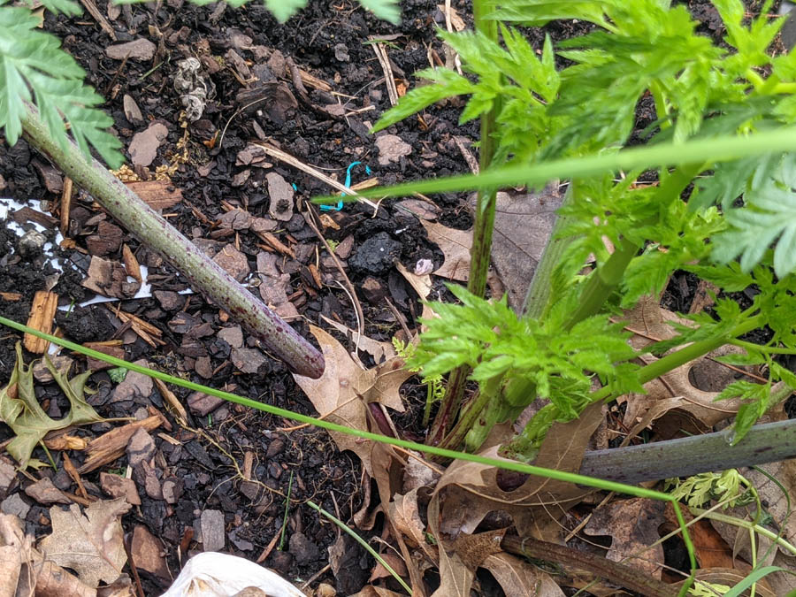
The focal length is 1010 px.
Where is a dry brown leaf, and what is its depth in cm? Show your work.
Position in the image: (531, 494)
Edges: (442, 521), (601, 420)
Size in the image = sqrt((601 - 442)^2 + (521 - 420)^2) = 188 px
Actual size ≈ 10.4 cm
Depth = focal length * actual size / size in the image = 1010 * 10.4 / 188 = 55.9 cm
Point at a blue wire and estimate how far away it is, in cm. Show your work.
Position in the image: (347, 185)
Edges: (328, 210), (361, 162)
Size in the image = sqrt((361 - 328)^2 + (210 - 162)^2) = 58 px
Actual size ≈ 4.0 cm
Depth = focal length * actual size / size in the image = 1010 * 4.0 / 58 = 69.7 cm
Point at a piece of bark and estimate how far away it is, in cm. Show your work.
Position in the image: (114, 443)
Edges: (78, 470), (156, 415)
Size in the image = sqrt((156 - 78)^2 + (470 - 415)^2) = 95 px
Actual size ≈ 5.6 cm
Depth = focal length * actual size / size in the image = 1010 * 5.6 / 95 = 59.5 cm
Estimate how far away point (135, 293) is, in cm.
64.2
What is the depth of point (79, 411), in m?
0.595
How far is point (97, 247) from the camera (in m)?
0.645
